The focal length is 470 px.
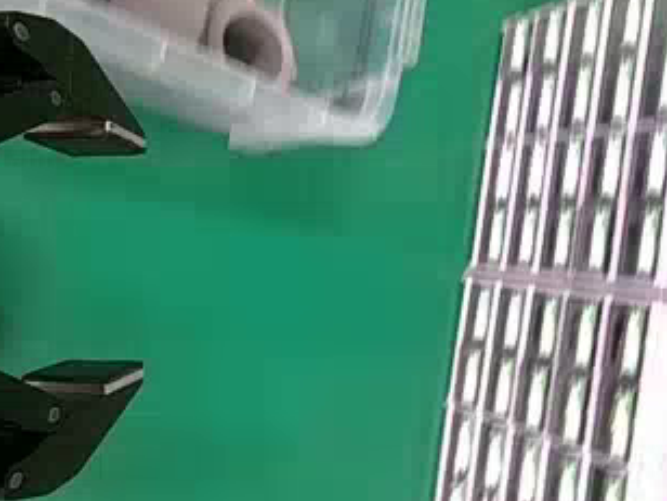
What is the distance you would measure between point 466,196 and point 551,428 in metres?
0.287

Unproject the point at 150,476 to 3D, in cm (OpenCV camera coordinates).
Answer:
(-14.6, 18.0, 37.1)

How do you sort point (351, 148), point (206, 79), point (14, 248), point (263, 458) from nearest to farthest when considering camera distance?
1. point (206, 79)
2. point (14, 248)
3. point (263, 458)
4. point (351, 148)

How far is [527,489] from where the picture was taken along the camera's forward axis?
0.495m

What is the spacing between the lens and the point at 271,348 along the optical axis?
1.423 feet

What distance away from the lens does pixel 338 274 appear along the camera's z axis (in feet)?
1.564

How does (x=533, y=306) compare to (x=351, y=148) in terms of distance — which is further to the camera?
(x=533, y=306)

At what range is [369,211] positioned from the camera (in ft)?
1.633

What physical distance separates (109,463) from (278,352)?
0.525ft

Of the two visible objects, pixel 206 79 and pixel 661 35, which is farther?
pixel 661 35

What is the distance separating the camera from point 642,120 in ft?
1.527

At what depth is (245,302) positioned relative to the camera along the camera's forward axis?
41.5 centimetres

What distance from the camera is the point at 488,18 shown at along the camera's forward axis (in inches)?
23.69

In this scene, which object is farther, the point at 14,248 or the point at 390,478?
the point at 390,478

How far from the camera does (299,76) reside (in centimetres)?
39.0

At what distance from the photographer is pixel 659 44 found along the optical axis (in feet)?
1.520

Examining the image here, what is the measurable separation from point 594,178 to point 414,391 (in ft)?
1.023

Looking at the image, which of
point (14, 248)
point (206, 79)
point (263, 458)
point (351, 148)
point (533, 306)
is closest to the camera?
point (206, 79)

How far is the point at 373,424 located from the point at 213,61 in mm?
417

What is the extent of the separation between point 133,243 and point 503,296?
40.9cm

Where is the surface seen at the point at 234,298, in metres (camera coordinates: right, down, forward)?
(-0.086, 0.042, 0.409)

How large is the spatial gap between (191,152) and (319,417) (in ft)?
0.924

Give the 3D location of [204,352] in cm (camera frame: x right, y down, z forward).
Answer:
(-10.8, 8.6, 39.4)
